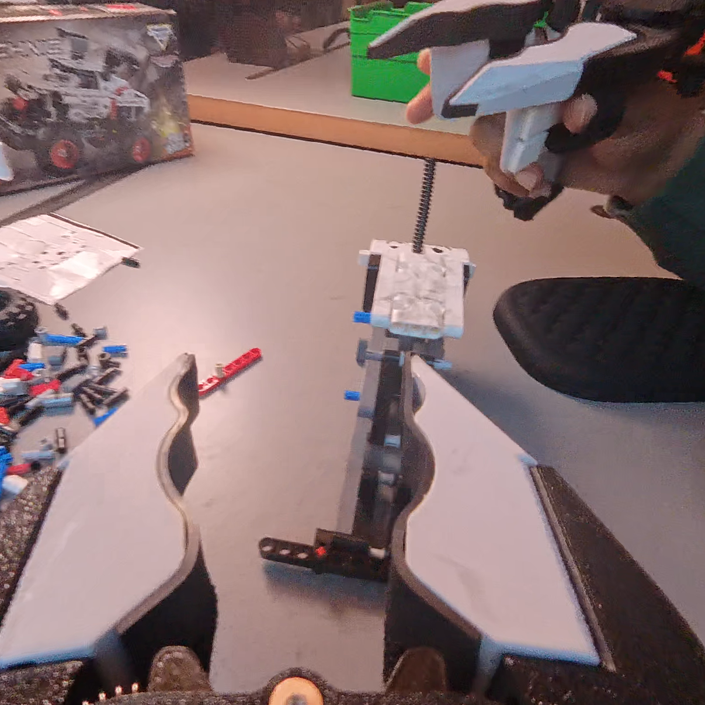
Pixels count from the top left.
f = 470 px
Range to the black ribbed rod at (x=423, y=201) in m?
0.313 m.
Which is farther away in this picture, the grey table at (x=282, y=189) or the green bin at (x=381, y=79)?
The green bin.
Is pixel (x=464, y=51) more remote from the camera than pixel (x=233, y=455)? True or false?
True.
Give me the depth of pixel (x=624, y=41). [m]
0.251 m.
Not the pixel distance, the real one: how far is the grey table at (x=282, y=189) from the green bin at (x=381, y=79) in m?
0.309 m.
nearer the camera? pixel (x=434, y=482) or pixel (x=612, y=629)
Pixel (x=612, y=629).
